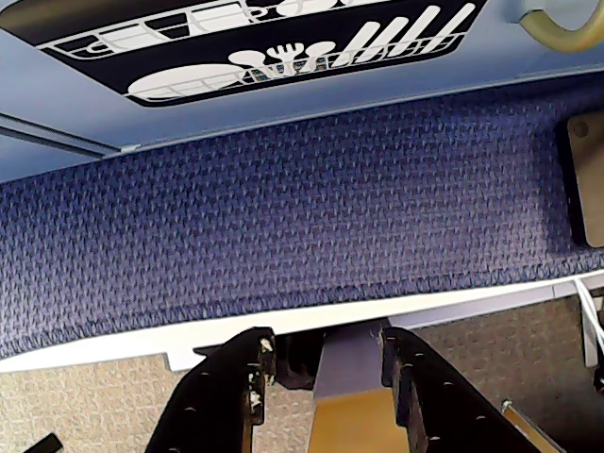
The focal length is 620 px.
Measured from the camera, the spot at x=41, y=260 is 30.4 cm away.
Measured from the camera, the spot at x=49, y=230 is 30.1 cm away.
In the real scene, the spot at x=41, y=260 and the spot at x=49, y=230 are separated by 1.6 cm, point to point.
